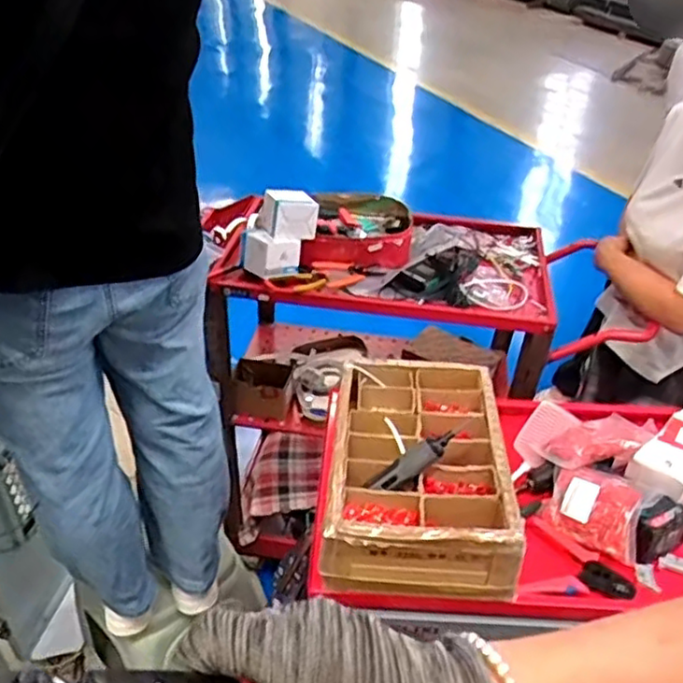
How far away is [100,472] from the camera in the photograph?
1054 mm

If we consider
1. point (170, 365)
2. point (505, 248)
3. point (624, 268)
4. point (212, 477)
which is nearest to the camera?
point (170, 365)

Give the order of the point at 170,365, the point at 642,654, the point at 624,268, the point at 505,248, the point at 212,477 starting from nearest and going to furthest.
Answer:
the point at 642,654 < the point at 170,365 < the point at 212,477 < the point at 624,268 < the point at 505,248

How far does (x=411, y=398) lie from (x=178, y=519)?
18.64 inches

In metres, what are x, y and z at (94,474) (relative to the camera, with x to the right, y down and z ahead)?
(-0.383, 0.206, 1.046)

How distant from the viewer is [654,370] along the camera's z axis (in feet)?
4.74

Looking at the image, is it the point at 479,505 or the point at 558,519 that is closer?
the point at 479,505

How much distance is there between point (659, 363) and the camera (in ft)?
4.69

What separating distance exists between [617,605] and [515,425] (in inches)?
14.81

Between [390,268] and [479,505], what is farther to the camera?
[390,268]

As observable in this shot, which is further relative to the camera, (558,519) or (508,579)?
(558,519)

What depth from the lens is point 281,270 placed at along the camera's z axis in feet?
4.34

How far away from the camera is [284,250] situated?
1.30m

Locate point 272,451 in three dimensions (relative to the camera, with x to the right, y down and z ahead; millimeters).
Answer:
(-188, 299, 1821)

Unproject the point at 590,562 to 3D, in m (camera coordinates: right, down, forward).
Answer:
(0.357, 0.317, 0.948)

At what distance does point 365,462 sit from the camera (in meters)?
0.95

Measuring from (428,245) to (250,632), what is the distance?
128.4 centimetres

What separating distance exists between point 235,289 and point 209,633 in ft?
3.58

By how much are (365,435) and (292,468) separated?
33.50 inches

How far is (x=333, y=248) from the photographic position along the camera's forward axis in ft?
4.57

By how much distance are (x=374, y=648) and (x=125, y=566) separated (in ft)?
3.24

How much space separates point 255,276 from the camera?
4.315 feet

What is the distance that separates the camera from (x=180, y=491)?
114.3cm
